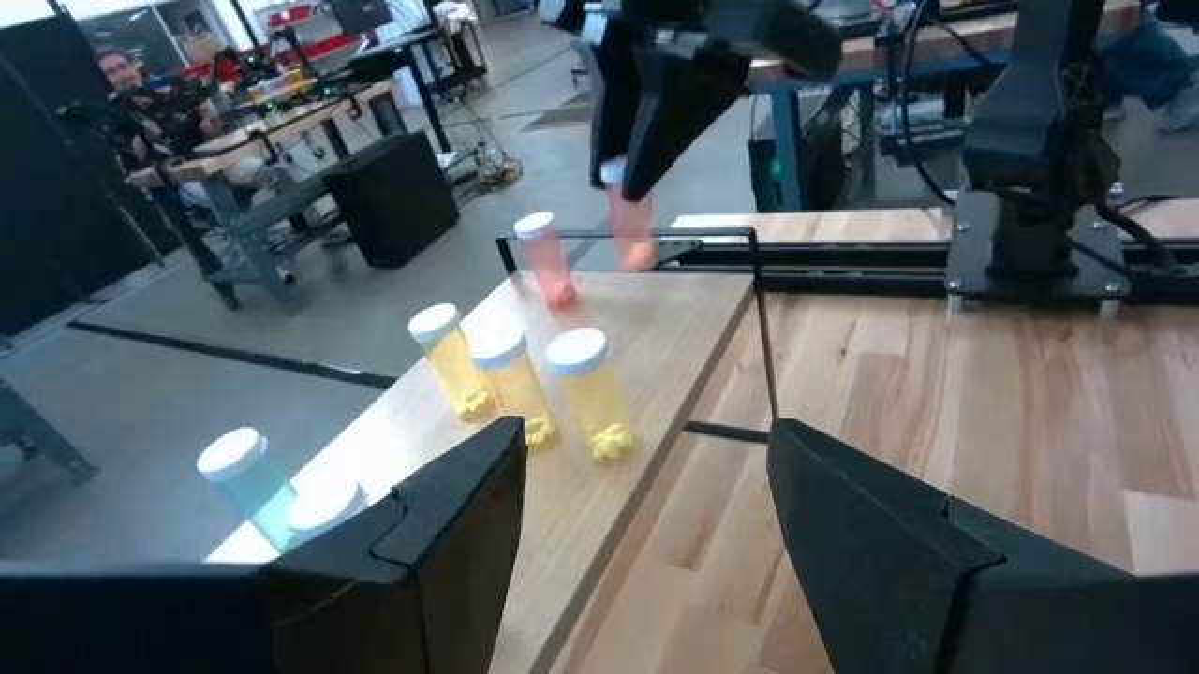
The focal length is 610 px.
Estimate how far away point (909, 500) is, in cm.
7.4
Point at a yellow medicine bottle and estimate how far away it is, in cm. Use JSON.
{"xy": [576, 354], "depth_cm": 25.4}
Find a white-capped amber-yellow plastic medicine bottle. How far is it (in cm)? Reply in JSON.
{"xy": [501, 349], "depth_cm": 27.3}
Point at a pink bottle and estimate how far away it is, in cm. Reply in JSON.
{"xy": [534, 231], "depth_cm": 38.8}
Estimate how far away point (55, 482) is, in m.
2.326
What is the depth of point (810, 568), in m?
0.091
